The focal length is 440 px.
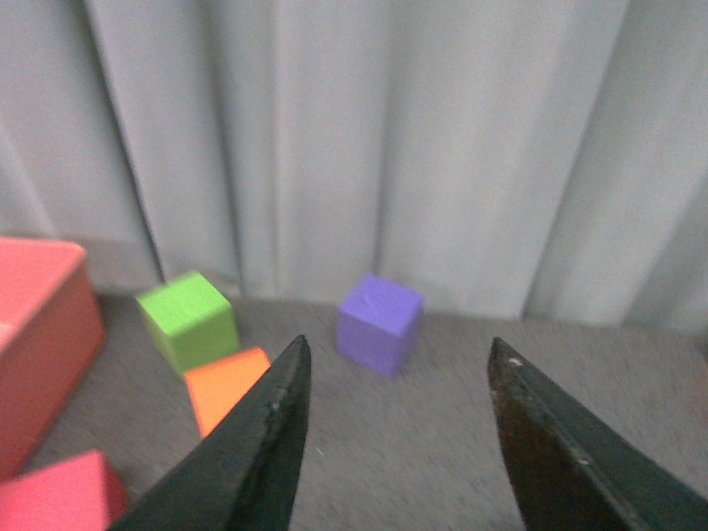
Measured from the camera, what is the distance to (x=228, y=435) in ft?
0.224

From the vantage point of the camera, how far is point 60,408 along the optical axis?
0.365 metres

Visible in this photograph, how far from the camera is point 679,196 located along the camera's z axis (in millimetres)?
373

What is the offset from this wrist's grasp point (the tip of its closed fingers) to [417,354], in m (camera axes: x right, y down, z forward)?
(0.054, 0.064, 0.338)

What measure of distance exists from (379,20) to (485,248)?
222mm

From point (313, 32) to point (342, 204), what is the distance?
0.144 metres

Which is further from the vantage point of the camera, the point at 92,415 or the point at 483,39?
the point at 92,415

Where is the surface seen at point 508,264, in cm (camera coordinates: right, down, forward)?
(15.5, -0.7, 44.1)

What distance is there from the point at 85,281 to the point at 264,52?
0.248 metres

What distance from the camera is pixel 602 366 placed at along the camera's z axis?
44.5 cm

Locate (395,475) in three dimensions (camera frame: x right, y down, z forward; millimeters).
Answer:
(33, 157, 339)

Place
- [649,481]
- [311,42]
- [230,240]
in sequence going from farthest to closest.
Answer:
1. [230,240]
2. [311,42]
3. [649,481]

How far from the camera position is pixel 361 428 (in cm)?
37.0

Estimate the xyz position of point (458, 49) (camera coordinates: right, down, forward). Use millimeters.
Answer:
(79, -167, 329)

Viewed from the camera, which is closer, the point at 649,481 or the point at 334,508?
the point at 649,481

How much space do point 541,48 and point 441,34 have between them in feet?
0.235

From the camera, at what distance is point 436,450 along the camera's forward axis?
35.8 centimetres

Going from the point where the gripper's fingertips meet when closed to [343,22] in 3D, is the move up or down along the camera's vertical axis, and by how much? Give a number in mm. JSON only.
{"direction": "up", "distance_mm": 193}

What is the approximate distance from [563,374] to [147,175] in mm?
435

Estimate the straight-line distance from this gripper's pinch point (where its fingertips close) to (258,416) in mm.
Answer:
40

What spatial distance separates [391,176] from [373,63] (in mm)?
106

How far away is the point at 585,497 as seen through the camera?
0.213 ft

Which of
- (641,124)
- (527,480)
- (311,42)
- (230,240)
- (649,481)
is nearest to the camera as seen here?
(649,481)

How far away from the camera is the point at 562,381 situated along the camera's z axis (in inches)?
16.77

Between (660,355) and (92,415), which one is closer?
(92,415)

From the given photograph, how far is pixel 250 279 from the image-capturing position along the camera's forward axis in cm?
48.7

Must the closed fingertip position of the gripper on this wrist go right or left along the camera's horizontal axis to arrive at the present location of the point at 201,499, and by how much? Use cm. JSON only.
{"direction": "left", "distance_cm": 3.0}
